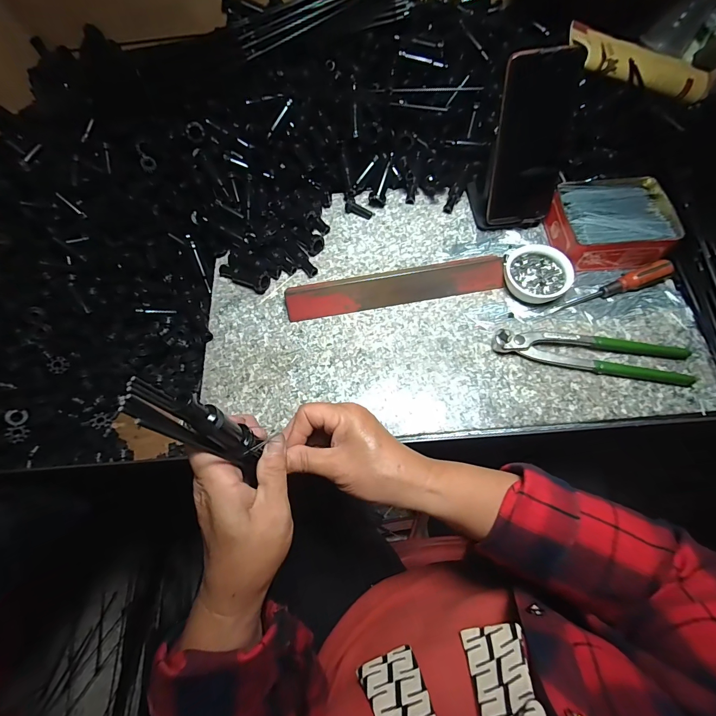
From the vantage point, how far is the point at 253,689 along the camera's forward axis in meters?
0.25

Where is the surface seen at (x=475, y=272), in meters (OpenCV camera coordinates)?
(0.141, -0.102, 0.432)

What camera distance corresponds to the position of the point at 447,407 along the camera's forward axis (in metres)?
0.38

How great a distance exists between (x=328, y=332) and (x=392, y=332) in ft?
0.25

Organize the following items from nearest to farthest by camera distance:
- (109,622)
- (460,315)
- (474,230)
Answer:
(460,315) → (474,230) → (109,622)

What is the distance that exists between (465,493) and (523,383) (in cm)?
17.2

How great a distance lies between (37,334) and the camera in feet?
1.31

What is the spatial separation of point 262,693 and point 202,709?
1.70 inches

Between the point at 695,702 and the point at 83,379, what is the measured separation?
561 mm

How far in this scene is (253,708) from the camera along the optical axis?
0.825 ft

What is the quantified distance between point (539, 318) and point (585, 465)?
0.47 m

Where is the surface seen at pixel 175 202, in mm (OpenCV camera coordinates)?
(-236, -201, 468)

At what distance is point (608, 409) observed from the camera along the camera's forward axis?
1.230 ft

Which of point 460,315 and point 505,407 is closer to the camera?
point 505,407

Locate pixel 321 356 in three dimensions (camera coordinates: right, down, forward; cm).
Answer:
(-4.1, -0.2, 41.6)

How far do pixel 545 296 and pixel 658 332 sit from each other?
13.2 cm

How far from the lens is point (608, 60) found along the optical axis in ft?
1.60

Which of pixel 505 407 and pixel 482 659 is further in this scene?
pixel 505 407

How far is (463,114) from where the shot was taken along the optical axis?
489 mm

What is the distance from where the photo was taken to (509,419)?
1.234ft

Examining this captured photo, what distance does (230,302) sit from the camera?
45.5 cm

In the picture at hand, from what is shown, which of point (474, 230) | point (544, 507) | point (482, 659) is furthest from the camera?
point (474, 230)

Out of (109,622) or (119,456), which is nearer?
(119,456)
